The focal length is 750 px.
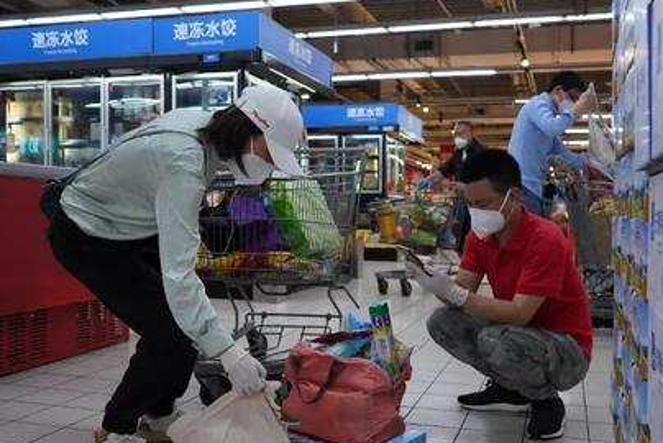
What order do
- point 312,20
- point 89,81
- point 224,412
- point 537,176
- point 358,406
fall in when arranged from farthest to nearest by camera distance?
point 312,20
point 89,81
point 537,176
point 358,406
point 224,412

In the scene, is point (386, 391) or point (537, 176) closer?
point (386, 391)

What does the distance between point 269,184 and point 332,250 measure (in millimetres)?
454

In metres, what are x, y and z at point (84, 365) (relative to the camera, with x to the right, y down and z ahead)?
(-1.38, 0.81, 4.25)

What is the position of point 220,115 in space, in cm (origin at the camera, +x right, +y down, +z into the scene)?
(-36, -35, 247)

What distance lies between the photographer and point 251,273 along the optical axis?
3621 millimetres

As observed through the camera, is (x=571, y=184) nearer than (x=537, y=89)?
Yes

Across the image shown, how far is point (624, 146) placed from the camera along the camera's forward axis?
88.6 inches

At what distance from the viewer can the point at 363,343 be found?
3017 millimetres

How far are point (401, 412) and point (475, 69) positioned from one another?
38.6 ft

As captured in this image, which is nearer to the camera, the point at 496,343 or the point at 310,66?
the point at 496,343

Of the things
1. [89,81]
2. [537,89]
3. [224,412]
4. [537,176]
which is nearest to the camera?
[224,412]

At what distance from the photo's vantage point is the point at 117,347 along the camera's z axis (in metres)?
4.78

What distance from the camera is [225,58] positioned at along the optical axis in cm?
801

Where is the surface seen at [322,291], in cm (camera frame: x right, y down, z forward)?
(-9, 72, 777)

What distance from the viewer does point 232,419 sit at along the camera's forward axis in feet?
7.46

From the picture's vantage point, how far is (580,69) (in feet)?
53.6

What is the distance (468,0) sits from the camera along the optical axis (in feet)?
45.5

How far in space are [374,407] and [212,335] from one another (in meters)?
0.82

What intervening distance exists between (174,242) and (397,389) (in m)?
1.12

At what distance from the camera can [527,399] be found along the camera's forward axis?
3150 millimetres

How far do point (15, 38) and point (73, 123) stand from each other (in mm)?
1157

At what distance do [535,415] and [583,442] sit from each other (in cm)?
21
